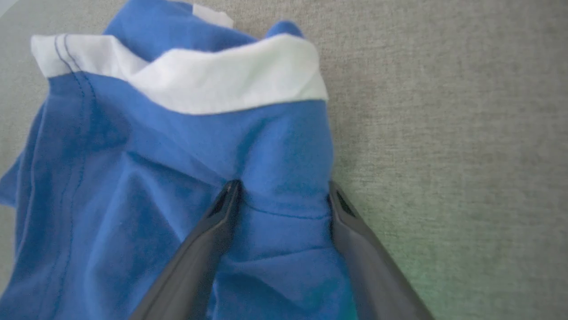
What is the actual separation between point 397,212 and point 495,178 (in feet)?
0.131

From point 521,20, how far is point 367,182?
101 mm

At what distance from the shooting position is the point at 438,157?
0.092 meters

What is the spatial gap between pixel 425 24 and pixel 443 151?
63 mm

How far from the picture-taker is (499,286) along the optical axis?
79 millimetres

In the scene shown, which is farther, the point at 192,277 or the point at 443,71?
the point at 443,71

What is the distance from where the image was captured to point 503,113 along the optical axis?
0.087m

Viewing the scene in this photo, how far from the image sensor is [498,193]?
0.083 meters

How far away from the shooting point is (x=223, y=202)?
0.091 meters

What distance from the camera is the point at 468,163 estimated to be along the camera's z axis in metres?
0.088

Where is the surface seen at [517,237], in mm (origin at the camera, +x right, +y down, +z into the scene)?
(91, 30, 80)

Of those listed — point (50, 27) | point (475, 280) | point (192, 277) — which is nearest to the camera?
point (192, 277)

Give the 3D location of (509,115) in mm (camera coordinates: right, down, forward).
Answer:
(93, -18, 86)

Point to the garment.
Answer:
[146,186]

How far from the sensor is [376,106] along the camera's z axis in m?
0.102

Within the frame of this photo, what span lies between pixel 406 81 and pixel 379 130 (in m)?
0.026

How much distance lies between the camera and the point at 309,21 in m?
0.121

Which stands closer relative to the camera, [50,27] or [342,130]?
[342,130]
